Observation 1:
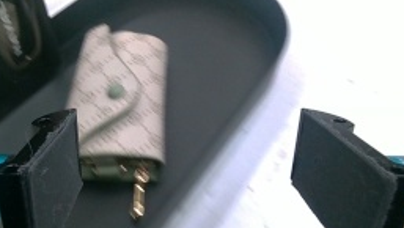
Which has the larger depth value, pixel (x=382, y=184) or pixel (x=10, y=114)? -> Pixel (x=10, y=114).
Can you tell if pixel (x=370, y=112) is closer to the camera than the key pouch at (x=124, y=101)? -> No.
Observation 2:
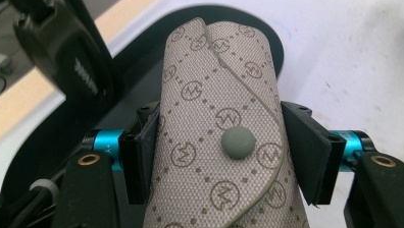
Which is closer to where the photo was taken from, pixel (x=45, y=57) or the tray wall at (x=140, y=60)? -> Pixel (x=45, y=57).
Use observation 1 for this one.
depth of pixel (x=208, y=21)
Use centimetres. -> 29.8 centimeters.
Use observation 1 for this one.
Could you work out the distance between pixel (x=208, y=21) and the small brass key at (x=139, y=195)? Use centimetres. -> 17.1 centimeters.
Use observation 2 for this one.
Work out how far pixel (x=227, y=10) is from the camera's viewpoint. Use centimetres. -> 26.1 centimeters.
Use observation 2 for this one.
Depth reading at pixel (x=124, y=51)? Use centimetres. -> 22.5 centimeters.
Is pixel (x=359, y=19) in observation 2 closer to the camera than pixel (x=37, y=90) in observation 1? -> No.
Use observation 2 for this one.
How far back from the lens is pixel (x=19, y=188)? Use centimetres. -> 16.5 centimeters.
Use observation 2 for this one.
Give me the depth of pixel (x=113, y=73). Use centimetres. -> 20.6 centimeters.
